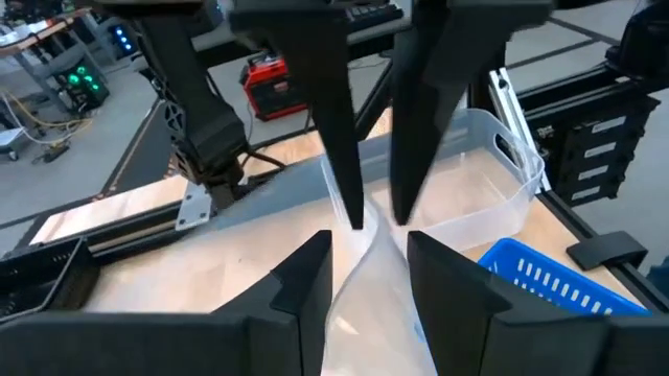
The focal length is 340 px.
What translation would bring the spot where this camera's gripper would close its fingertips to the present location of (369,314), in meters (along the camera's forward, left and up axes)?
(0.212, -0.020, -0.098)

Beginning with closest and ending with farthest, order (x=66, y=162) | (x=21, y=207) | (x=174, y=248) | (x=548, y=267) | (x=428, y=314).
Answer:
(x=428, y=314), (x=548, y=267), (x=174, y=248), (x=21, y=207), (x=66, y=162)

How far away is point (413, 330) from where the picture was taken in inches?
11.82

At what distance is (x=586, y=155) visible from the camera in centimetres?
48.9

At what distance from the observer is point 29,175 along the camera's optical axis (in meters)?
2.858

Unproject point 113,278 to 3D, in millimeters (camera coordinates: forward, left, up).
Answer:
(448, 300, -116)

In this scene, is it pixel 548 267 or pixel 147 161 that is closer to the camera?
pixel 548 267

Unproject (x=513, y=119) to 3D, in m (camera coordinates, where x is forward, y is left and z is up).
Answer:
(0.384, -0.201, 0.083)

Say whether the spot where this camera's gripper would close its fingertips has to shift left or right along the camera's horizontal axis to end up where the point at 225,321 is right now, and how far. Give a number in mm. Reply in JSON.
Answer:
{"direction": "left", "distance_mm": 22}

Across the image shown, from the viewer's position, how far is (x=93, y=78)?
3832mm

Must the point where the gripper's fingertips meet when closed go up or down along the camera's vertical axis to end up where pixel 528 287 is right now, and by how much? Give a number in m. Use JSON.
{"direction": "down", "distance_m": 0.061}

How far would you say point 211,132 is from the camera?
1.266ft

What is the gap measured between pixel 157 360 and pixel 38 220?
2971 mm

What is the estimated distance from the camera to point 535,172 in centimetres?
33.2

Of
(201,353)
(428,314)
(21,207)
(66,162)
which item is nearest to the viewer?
(201,353)

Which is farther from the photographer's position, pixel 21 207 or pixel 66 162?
pixel 66 162

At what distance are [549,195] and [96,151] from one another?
3.442 metres

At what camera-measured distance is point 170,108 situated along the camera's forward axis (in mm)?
368

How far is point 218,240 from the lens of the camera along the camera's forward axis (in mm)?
452

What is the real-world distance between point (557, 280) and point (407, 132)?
220mm

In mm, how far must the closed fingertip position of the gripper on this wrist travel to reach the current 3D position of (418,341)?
221

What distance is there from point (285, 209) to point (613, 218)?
121.0 cm

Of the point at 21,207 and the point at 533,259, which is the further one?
the point at 21,207

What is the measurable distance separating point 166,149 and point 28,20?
8.990 feet

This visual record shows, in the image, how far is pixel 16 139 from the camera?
3.190 m

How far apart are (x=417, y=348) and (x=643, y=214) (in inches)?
50.34

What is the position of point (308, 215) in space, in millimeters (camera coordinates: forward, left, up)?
(446, 38, -31)
